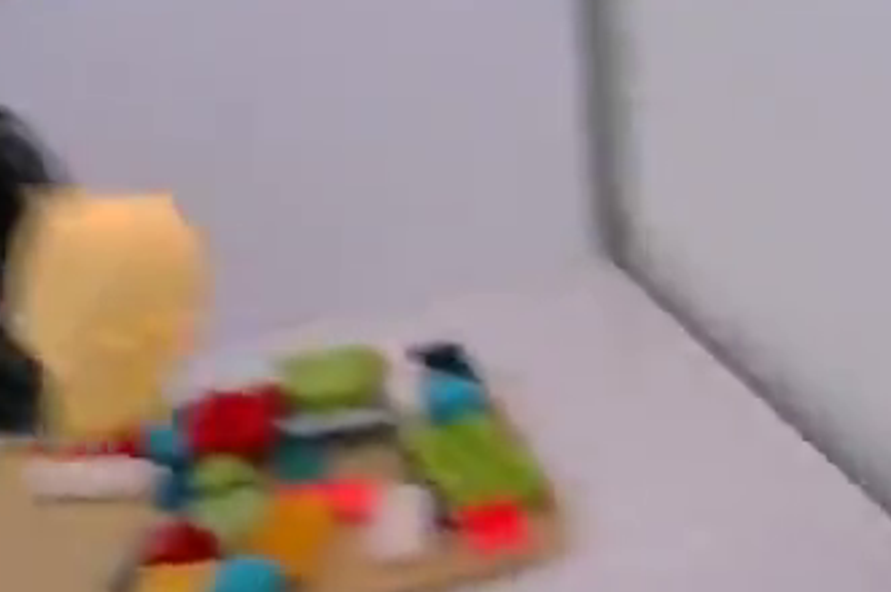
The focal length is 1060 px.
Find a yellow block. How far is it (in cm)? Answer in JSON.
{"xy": [106, 270], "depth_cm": 21.3}
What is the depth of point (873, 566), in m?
0.561
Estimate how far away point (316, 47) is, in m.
0.797
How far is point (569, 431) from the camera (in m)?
0.703
